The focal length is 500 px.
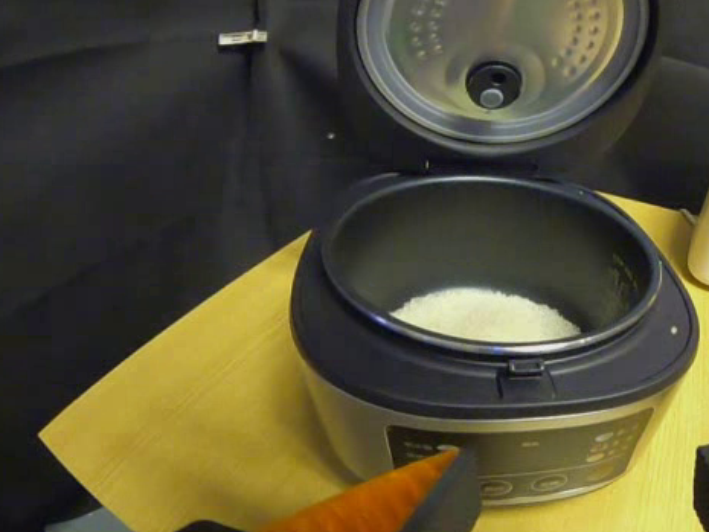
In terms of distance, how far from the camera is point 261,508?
0.30 m

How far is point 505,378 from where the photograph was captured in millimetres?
203

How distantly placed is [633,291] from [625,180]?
532 mm

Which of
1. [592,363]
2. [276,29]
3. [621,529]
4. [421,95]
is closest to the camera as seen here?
[592,363]

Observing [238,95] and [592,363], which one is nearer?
[592,363]

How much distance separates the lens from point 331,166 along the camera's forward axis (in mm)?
966

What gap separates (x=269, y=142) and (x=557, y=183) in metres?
0.72

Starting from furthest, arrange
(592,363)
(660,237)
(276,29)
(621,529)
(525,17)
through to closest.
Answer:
(276,29)
(660,237)
(525,17)
(621,529)
(592,363)

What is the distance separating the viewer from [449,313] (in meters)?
0.38

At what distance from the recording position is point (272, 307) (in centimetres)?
49.8

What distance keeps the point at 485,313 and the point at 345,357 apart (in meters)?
0.18

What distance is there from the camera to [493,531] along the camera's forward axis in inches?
10.58

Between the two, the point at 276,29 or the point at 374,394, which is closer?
the point at 374,394

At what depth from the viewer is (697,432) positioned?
30.0cm

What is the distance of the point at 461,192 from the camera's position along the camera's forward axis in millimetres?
362

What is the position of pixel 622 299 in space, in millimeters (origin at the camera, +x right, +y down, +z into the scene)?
(178, 28, 291)

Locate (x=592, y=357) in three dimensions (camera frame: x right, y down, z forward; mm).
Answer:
(109, 51, 207)

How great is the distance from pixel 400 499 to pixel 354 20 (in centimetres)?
31.7

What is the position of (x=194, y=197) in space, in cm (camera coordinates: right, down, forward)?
(-32.7, -13.6, 91.7)

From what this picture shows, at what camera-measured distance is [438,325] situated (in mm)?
367

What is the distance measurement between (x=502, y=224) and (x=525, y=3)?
193 millimetres

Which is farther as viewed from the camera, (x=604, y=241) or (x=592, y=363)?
(x=604, y=241)

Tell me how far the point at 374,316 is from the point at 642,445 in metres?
0.17
